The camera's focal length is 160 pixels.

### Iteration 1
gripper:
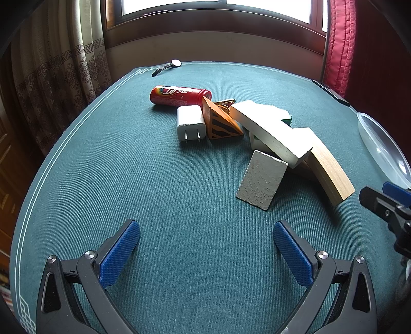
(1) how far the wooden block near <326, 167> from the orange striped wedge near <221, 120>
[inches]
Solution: 4.4

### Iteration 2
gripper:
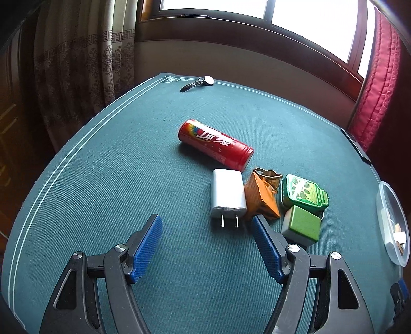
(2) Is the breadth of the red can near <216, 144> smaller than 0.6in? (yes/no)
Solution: No

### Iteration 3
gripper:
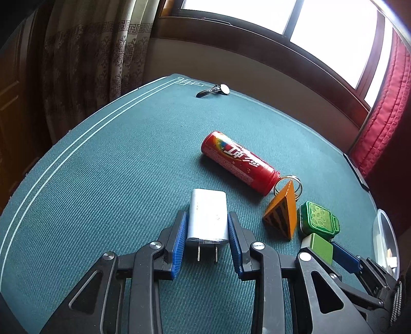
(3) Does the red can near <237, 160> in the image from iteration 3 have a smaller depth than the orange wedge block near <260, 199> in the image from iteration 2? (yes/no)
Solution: No
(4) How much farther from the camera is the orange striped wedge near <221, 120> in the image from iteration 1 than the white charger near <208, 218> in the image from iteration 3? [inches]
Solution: 1.7
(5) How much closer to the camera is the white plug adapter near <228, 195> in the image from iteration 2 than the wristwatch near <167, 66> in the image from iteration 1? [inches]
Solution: 8.7
